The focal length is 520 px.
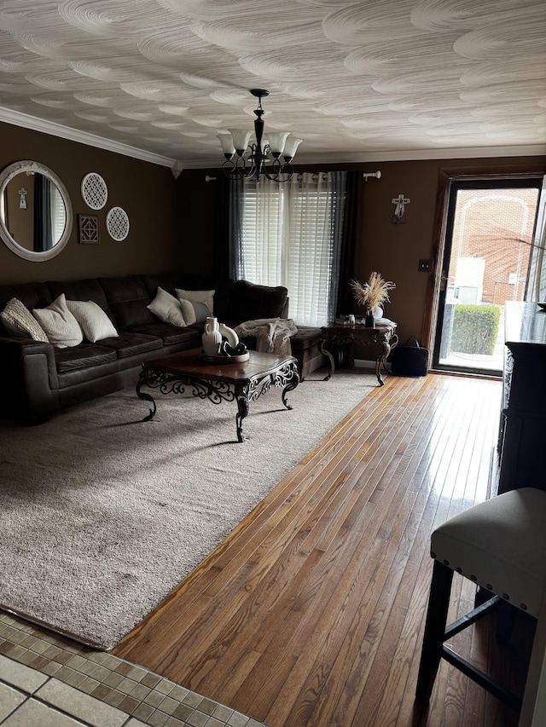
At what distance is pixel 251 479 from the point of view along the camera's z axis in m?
3.20

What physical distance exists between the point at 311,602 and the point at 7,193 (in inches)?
177

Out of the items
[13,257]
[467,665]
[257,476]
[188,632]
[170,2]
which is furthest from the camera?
[13,257]

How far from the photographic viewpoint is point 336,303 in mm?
6367

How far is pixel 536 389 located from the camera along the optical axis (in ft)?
6.09

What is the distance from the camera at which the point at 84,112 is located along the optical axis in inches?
178

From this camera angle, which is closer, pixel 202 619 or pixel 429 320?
pixel 202 619

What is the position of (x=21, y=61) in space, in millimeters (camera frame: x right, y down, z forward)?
(-1539, -1850, 3201)

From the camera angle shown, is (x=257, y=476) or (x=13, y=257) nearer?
(x=257, y=476)

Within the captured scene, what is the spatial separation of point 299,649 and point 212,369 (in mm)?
2361

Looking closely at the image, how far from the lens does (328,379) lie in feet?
18.9

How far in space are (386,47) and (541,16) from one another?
75 cm

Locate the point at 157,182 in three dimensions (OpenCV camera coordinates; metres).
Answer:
(-1.50, -2.34, 6.76)

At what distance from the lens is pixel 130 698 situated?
1.66 m

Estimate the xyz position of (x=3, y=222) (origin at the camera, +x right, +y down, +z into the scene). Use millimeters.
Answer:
(-2463, -1296, 4781)

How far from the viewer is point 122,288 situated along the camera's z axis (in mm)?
5859

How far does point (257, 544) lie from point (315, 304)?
4.35 metres

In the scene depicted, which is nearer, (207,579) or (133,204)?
(207,579)

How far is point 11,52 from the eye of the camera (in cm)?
304

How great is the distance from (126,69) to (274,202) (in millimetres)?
3383

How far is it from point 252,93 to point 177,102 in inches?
27.1

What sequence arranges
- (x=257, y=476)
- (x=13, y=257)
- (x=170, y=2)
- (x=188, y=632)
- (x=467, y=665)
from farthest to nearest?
1. (x=13, y=257)
2. (x=257, y=476)
3. (x=170, y=2)
4. (x=188, y=632)
5. (x=467, y=665)

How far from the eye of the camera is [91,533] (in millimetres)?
2568
